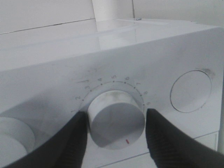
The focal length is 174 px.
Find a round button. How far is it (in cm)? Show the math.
Position in the image: (191, 91)
Opposite edges: (174, 108), (207, 74)
Span in pixels = √((207 − 174)² + (108 − 74)²) = 47 px
Actual span ≈ 3.5 cm
Depth = focal length × actual span / span in pixels = 174 × 3.5 / 47 = 13.0 cm
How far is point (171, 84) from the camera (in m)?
0.13
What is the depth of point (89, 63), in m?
0.11
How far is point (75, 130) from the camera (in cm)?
8.9
